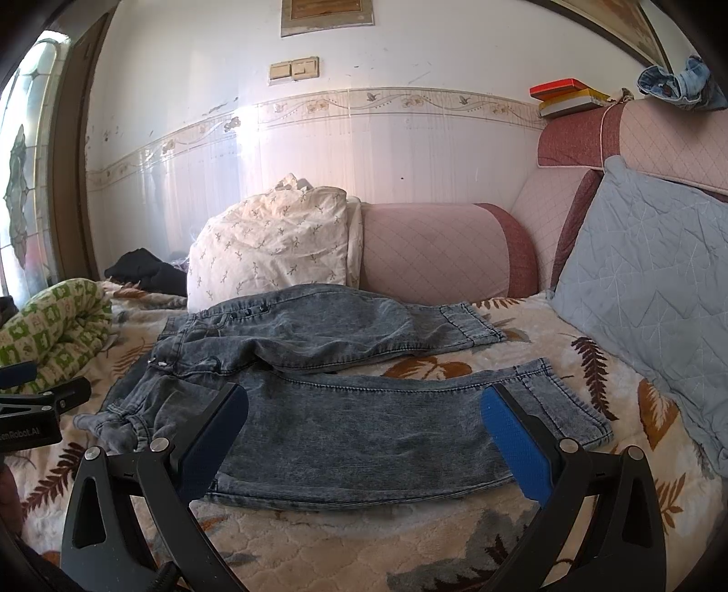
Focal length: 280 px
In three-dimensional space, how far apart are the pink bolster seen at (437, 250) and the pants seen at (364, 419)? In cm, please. 41.2cm.
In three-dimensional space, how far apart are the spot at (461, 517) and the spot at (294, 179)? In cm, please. 83.7cm.
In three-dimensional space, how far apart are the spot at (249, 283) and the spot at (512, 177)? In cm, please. 84.6cm.
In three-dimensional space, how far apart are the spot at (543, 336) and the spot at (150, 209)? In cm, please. 130.9cm.
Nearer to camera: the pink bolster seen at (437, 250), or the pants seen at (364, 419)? The pants.
